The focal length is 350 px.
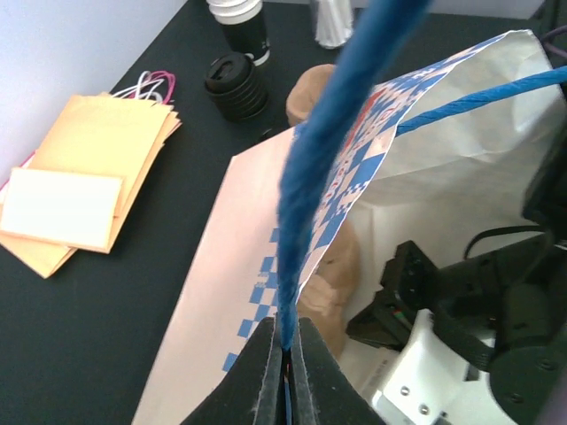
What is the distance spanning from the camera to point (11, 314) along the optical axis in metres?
0.48

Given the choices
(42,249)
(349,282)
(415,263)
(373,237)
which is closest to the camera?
(415,263)

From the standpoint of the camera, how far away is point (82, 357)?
1.424 ft

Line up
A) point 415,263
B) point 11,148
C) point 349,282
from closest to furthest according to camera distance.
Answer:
point 415,263
point 349,282
point 11,148

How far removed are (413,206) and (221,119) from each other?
1.166ft

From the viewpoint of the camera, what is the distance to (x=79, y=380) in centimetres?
42.1

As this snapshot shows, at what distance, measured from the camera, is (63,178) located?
519 mm

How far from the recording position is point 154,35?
77.8cm

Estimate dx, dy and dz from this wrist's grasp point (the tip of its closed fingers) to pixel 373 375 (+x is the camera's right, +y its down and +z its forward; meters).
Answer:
(0.060, 0.076, 0.138)

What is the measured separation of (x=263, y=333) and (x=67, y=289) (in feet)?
1.69

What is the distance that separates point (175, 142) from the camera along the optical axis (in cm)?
58.5

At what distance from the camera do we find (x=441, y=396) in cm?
22.1

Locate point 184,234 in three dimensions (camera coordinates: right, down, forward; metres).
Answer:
(-0.141, 0.027, 0.493)

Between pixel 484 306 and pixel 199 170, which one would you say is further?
pixel 199 170

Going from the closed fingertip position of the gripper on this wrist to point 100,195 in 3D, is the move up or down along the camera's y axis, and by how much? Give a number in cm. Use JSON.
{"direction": "up", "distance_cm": 6.2}

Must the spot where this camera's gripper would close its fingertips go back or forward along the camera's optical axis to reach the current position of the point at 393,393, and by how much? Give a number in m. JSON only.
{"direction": "forward", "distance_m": 0.118}

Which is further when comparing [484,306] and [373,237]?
[373,237]

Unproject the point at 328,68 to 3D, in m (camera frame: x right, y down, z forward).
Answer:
(0.062, -0.206, 0.487)

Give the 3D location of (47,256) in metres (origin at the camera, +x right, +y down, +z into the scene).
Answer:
(-0.348, 0.060, 0.504)

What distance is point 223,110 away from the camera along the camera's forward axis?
56.3 centimetres

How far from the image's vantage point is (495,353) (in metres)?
0.16

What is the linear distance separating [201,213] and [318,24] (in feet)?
1.26

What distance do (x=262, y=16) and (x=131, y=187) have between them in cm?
35.6

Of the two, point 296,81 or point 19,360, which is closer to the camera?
point 19,360

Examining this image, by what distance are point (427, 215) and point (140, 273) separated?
37.8 centimetres

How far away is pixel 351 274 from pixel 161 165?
36.5cm

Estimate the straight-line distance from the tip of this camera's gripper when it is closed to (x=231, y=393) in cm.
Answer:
4.2
